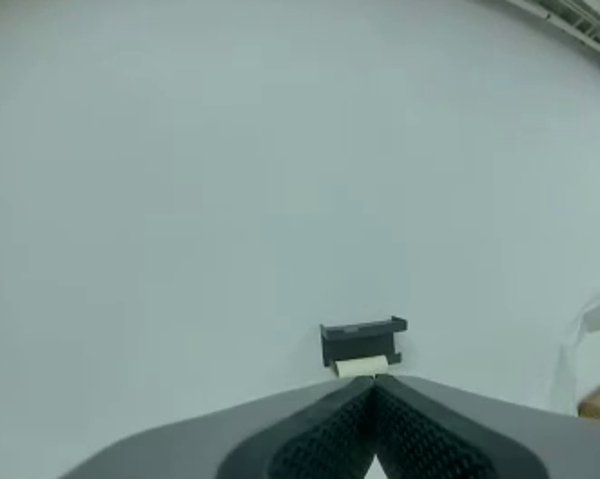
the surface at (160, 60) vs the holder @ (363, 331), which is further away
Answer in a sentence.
It's the surface at (160, 60).
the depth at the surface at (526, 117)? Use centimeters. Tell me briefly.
Somewhere near 73cm.
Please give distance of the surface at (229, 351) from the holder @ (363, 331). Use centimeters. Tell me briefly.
approx 29cm
